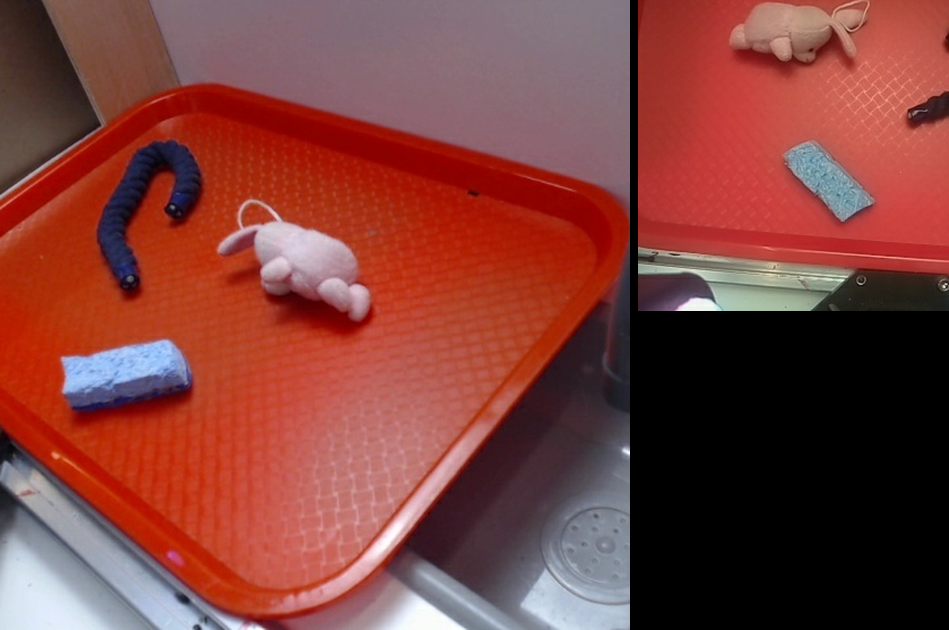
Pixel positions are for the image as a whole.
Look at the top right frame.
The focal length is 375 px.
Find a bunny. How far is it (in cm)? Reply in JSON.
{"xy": [791, 32], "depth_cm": 26.8}
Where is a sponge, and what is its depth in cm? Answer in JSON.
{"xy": [830, 181], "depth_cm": 27.7}
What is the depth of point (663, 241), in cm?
28.4
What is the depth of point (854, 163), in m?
0.292
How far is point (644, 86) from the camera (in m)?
0.306
